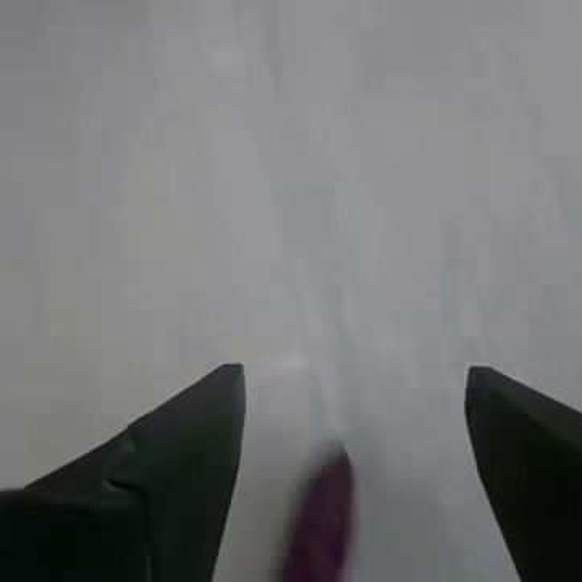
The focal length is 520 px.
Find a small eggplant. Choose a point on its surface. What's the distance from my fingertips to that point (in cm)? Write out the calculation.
Where the fingertips would meet: pixel (360, 382), depth ≈ 10.9 cm
Small eggplant: pixel (322, 511), depth ≈ 14.4 cm
Ahead = object depth - fingertip depth = 14.4 - 10.9 = 3.5 cm
Right of the fingertips ≈ -0.7 cm
Down from the fingertips ≈ 4.2 cm
Straight-line distance = sqrt(ahead^2 + right^2 + down^2) = sqrt(3.5^2 + (-0.7)^2 + 4.2^2) = 5.5 cm
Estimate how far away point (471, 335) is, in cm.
17.5
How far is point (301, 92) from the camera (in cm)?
20.1
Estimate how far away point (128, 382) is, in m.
0.156
